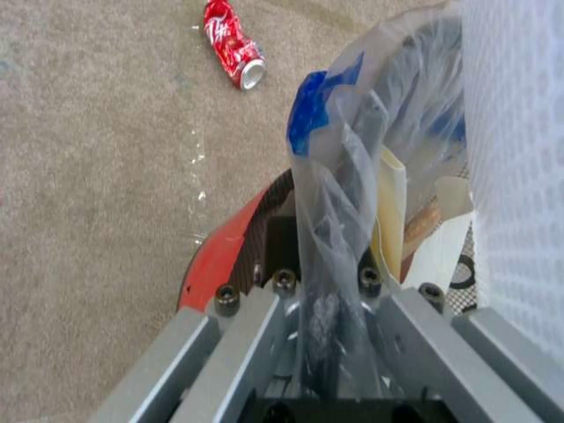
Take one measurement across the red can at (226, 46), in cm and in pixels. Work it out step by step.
Actual size ≈ 5.8 cm
Edge pixels: (216, 53), (244, 34)
Size in pixels = √((244 - 216)² + (53 - 34)²) = 34 px
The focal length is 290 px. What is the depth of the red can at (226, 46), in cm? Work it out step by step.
Distance from the camera = focal length · actual size / size in pixels = 290 · 5.8 / 34 = 49.5 cm
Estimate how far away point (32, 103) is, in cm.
39.9
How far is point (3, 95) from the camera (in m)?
0.388
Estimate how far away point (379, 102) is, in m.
0.124
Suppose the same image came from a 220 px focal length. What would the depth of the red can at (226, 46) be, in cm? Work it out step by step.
Distance from the camera = focal length · actual size / size in pixels = 220 · 5.8 / 34 = 37.5 cm
